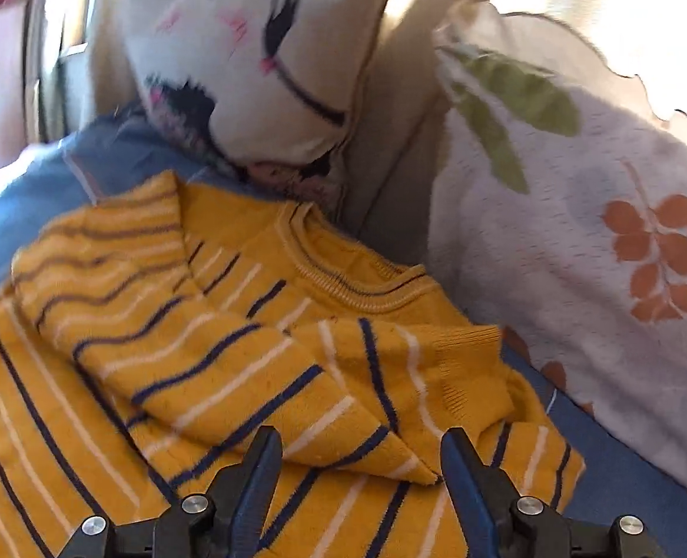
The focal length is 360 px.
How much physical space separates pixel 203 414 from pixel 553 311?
22.4 centimetres

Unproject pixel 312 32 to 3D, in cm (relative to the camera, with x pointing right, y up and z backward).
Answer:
(-2.2, 16.5, -19.9)

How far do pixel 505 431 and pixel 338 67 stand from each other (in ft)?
0.825

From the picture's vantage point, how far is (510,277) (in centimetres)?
23.9

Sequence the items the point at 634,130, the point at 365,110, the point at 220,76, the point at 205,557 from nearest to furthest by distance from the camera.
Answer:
the point at 205,557
the point at 634,130
the point at 220,76
the point at 365,110

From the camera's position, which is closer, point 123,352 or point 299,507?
point 299,507

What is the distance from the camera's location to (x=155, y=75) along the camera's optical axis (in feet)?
1.002

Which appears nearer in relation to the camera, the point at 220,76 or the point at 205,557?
the point at 205,557

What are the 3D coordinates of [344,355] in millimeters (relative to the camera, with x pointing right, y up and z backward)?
(0, -36, -170)

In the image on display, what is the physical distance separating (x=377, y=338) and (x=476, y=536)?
11.4cm

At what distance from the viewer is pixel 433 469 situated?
15.1 centimetres

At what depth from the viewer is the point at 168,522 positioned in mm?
64

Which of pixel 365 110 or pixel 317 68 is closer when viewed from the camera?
pixel 317 68

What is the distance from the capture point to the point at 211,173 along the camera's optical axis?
366 millimetres

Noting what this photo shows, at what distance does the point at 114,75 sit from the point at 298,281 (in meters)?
0.557

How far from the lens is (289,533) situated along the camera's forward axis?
0.390ft

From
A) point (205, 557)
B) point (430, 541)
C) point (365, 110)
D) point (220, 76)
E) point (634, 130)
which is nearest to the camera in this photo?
point (205, 557)

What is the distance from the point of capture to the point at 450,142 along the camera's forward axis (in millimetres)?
233

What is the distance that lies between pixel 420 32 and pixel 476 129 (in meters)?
0.110

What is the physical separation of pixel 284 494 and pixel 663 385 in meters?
0.245

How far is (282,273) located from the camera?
253mm

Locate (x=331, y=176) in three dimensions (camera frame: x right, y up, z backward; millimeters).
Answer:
(-12, 99, -341)

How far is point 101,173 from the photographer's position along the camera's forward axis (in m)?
0.346
